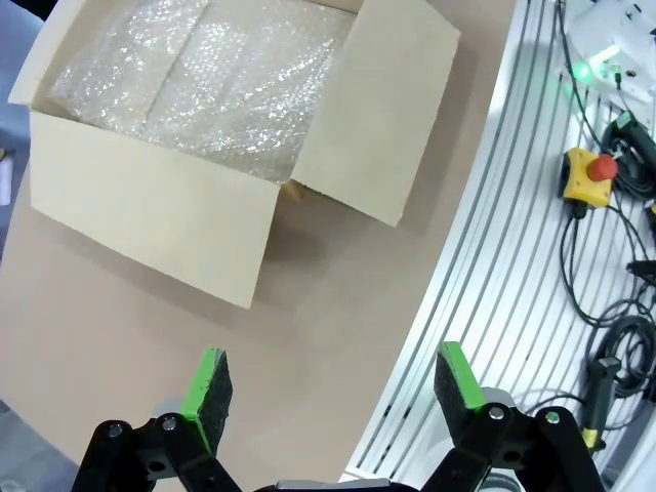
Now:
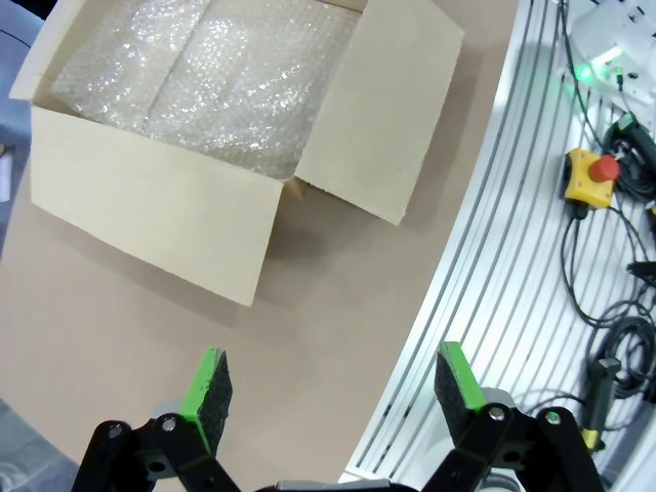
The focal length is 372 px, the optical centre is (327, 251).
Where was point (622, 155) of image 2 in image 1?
[621, 154]
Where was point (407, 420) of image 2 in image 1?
[407, 421]
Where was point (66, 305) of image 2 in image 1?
[66, 308]
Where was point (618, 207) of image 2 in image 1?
[617, 206]
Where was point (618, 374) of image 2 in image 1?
[618, 373]
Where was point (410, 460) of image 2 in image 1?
[410, 460]
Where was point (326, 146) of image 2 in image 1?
[322, 148]
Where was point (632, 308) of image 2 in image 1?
[632, 307]
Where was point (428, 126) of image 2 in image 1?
[425, 127]
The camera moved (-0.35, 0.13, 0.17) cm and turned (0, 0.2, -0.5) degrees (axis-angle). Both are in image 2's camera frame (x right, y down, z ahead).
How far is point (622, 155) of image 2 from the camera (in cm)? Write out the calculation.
In image 1: (621, 154)
Lens distortion: too large to triangulate
Depth ~ 50.2 cm
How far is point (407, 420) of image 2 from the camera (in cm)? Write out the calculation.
In image 1: (407, 421)
Lens distortion: too large to triangulate
Depth ~ 52.9 cm
